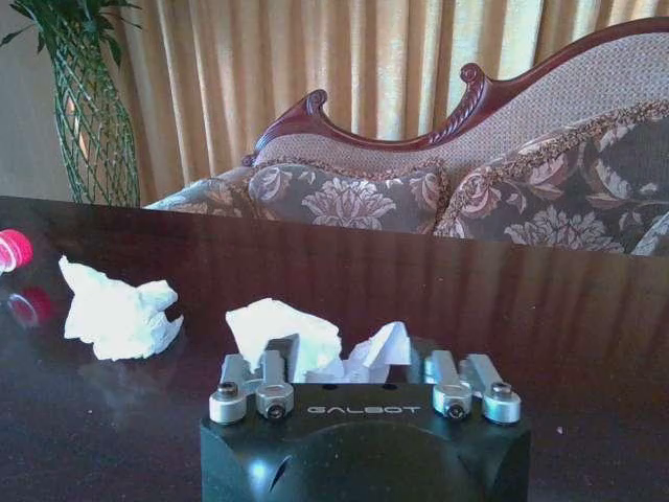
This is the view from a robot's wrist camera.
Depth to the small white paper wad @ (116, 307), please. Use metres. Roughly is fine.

Approx. 0.24 metres.

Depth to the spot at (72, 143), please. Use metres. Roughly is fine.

Approx. 1.84 metres.

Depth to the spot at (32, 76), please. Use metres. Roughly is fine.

Approx. 2.31 metres.

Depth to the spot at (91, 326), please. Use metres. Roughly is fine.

Approx. 0.25 metres.

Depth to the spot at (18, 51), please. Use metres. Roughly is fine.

Approx. 2.22 metres.

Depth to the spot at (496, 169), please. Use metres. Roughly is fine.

Approx. 1.24 metres.

